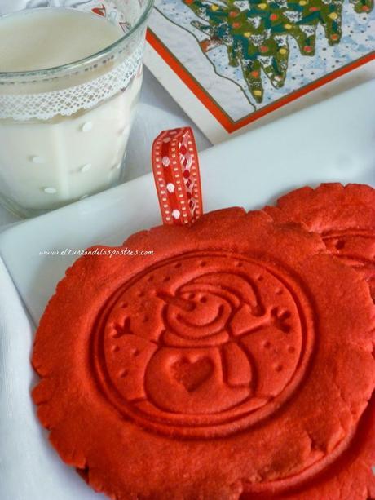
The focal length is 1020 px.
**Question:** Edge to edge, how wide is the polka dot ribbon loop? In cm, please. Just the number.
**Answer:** 1.5

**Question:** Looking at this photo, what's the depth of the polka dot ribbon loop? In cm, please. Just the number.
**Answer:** 34.2

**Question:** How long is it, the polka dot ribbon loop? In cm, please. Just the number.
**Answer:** 3.2

